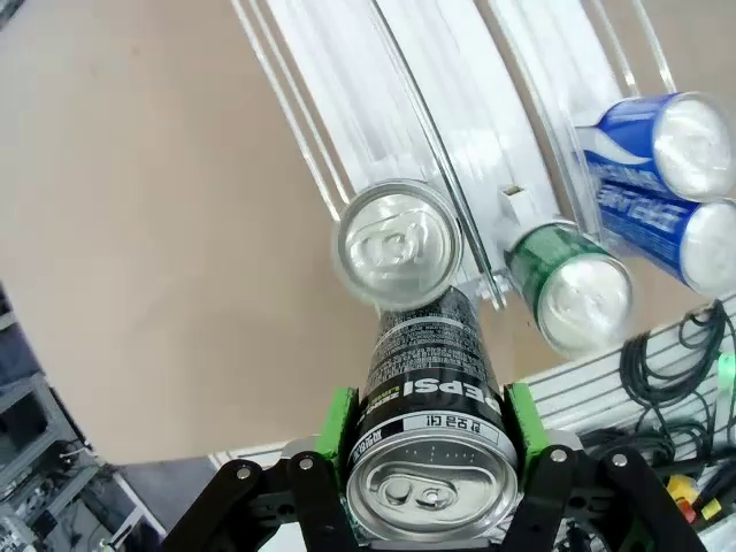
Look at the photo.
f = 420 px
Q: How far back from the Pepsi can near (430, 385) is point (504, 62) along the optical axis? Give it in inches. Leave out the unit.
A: 5.4
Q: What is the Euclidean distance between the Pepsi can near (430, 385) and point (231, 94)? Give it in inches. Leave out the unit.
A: 11.2
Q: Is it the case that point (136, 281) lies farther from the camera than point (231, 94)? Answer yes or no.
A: Yes.
